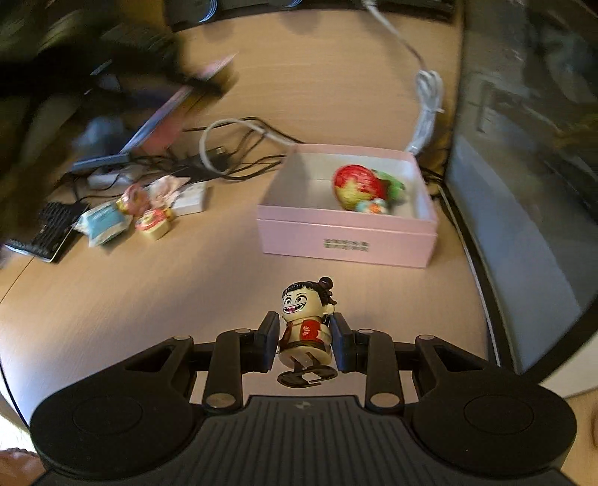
Query: For this image, is pixel (386, 157) less than 610 millimetres away from the camera? (Y/N)
Result: Y
Query: For this image, is pixel (212, 411) less than 80 millimetres away from the camera? (Y/N)
Result: Y
Query: For this image, is pixel (488, 139) less than 100 millimetres away from the camera? (Y/N)
Result: N
